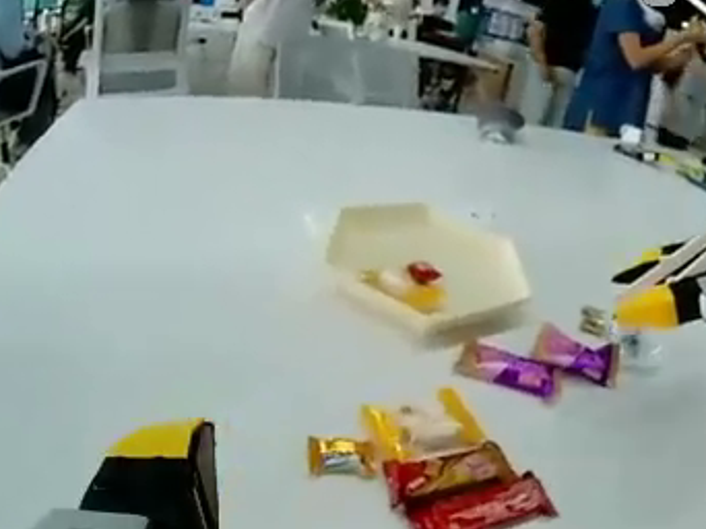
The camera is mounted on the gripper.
Query: please estimate depth for the point at (494, 94)
Use cm. Return JSON.
Result: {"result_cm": 402}
Query: Tell me the distance between the camera and the point at (508, 79). Use cm. Return JSON.
Result: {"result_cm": 432}
Query: What's the depth to the point at (135, 472)? Use cm. Return JSON.
Result: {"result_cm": 8}
Query: From where the camera stands, is the point at (661, 478) or the point at (294, 207) closer? Return JSON.
Result: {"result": "point at (661, 478)"}
Query: Straight-line distance, the point at (294, 207) to the point at (508, 79)? Use cm. Return JSON.
Result: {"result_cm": 462}
Query: From this vantage point, how far off is the point at (93, 189)? Use cm. Return JSON.
Result: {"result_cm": 50}
